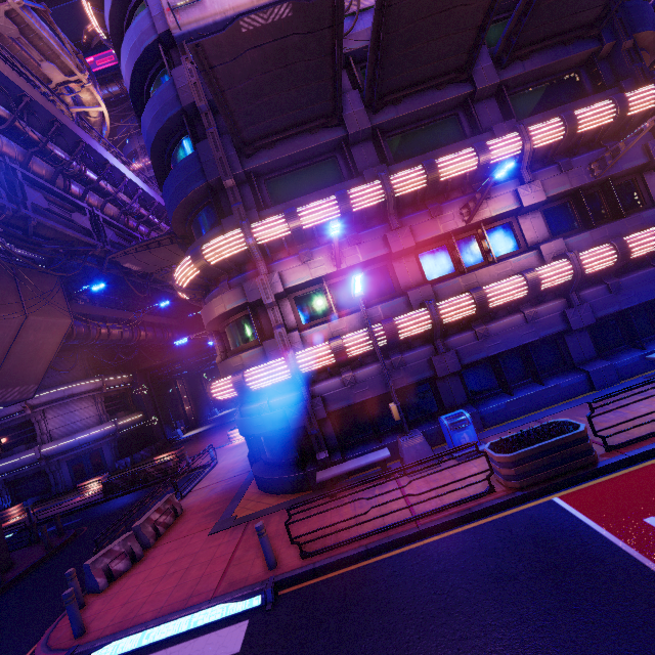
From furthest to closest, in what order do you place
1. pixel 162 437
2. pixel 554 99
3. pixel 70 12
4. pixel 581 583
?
pixel 70 12 → pixel 162 437 → pixel 554 99 → pixel 581 583

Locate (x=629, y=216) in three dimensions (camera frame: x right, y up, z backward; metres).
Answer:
(11.01, 4.04, -11.92)

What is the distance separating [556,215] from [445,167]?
5.09m

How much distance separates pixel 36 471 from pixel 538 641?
1547 inches

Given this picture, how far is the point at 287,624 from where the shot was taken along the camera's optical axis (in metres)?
6.25

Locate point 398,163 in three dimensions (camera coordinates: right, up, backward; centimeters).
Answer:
(262, 605, -1206)

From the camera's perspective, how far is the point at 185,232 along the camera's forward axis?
592 inches

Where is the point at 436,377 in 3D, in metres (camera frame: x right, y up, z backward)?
(3.90, -1.78, -11.72)

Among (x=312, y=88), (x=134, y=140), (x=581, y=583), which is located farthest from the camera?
(x=134, y=140)

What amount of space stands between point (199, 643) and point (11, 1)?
82.4 feet

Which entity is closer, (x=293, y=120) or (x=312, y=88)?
(x=312, y=88)

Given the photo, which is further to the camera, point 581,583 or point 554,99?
point 554,99

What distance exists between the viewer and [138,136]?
44.9 m

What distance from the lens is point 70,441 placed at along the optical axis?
29109 millimetres

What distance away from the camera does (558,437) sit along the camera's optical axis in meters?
7.52

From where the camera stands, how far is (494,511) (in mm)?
7328

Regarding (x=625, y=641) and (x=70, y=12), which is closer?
(x=625, y=641)

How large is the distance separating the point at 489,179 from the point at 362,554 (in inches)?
415

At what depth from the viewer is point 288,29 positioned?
27.8ft

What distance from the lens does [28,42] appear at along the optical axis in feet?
53.8

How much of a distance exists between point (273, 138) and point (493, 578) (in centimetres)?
1370

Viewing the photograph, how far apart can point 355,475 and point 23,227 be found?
17928 mm

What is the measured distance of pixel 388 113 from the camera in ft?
39.9
